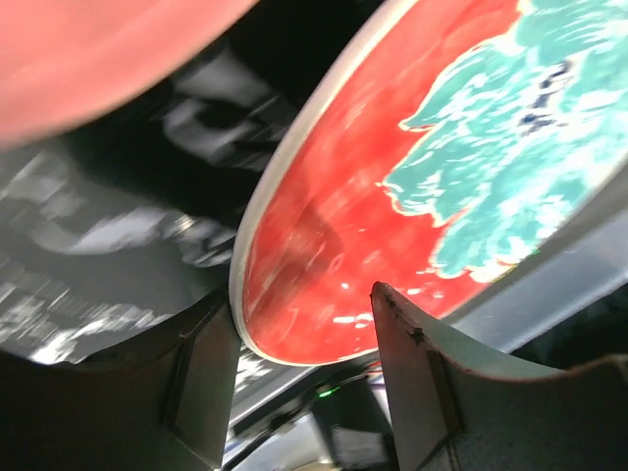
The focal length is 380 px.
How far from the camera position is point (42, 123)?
0.082m

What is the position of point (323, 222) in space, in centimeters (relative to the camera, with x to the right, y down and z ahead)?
(0.3, -0.6, 14.3)

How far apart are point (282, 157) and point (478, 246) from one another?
15.6cm

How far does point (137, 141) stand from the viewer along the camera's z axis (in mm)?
109

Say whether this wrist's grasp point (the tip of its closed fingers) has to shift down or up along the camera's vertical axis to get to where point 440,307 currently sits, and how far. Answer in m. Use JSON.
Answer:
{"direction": "down", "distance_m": 0.022}

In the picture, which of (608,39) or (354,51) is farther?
(608,39)

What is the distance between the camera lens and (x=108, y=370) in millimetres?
55

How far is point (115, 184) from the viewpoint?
0.380 ft

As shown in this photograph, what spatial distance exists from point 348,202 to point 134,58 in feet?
0.280

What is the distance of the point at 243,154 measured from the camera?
0.423 feet

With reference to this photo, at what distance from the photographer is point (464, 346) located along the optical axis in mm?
81

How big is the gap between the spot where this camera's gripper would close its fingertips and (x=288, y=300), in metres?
0.014

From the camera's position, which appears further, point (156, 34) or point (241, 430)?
point (241, 430)

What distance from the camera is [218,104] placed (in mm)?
111

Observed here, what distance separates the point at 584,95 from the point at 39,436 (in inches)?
8.43

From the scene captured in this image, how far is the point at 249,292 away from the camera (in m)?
0.137

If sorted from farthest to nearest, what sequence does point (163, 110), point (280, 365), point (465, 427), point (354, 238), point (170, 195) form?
point (280, 365) > point (354, 238) > point (170, 195) > point (163, 110) > point (465, 427)

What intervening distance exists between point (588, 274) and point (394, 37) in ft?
1.992

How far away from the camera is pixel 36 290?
0.437 ft

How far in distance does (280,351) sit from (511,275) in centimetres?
29.3

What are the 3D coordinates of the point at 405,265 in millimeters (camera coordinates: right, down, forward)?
(48, 14, 202)

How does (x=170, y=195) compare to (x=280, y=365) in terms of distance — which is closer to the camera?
(x=170, y=195)

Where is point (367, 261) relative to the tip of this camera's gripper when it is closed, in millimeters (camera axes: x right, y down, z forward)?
(26, -9, 30)

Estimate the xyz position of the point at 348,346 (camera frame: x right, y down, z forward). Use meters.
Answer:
(0.019, 0.060, 0.213)

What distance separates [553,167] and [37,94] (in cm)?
21.5

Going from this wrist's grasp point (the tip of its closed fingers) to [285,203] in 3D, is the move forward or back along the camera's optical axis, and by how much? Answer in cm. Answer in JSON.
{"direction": "back", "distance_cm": 2.5}

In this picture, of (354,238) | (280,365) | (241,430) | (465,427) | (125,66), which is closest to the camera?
(465,427)
